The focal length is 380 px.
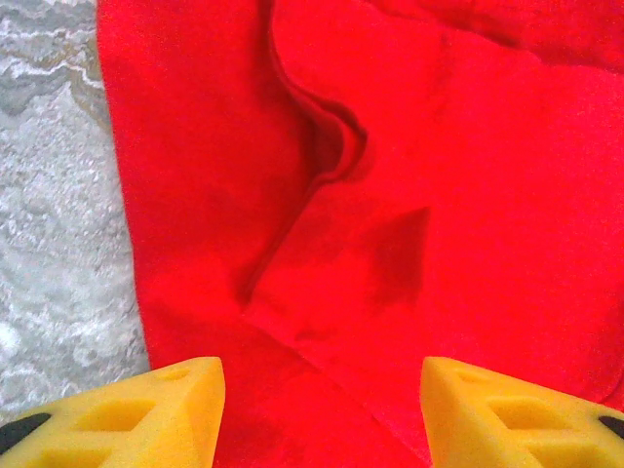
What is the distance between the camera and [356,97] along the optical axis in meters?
0.140

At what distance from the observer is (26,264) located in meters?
0.118

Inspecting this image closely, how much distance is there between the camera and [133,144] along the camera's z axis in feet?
0.395

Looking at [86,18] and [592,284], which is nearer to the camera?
[86,18]

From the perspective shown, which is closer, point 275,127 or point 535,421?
point 535,421

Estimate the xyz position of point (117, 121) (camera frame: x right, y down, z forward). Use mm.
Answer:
(-63, -36, 119)

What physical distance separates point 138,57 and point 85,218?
0.179ft

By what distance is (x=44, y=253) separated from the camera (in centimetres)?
11.9

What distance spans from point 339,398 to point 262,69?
0.119 meters

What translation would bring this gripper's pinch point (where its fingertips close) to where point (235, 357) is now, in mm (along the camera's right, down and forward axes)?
(-29, 7, 38)

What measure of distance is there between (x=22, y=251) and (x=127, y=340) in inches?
1.66

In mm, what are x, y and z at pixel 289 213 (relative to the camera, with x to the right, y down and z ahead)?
(-10, -8, 136)

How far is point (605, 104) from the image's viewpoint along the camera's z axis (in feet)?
0.558

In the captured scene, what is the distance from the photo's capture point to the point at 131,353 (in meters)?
0.127

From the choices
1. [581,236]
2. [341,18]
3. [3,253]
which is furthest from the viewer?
[581,236]

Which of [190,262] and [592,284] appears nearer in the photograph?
[190,262]

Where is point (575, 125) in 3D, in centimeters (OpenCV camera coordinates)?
(11.2, -4.7, 16.3)

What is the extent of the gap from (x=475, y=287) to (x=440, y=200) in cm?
3.8

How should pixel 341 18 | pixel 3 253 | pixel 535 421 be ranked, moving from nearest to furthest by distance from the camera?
pixel 535 421
pixel 3 253
pixel 341 18

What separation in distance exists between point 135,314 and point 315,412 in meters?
0.071

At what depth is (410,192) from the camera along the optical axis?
0.143m

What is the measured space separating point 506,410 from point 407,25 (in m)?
0.136

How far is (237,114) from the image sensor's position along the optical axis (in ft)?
0.420

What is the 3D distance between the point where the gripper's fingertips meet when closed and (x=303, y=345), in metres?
0.041

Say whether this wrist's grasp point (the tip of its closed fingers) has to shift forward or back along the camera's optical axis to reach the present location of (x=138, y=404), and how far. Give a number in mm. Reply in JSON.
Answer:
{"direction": "back", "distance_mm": 22}

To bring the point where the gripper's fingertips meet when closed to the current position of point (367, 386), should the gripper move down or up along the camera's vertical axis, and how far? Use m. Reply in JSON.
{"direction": "down", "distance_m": 0.021}

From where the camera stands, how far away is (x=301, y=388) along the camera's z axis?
0.134 m
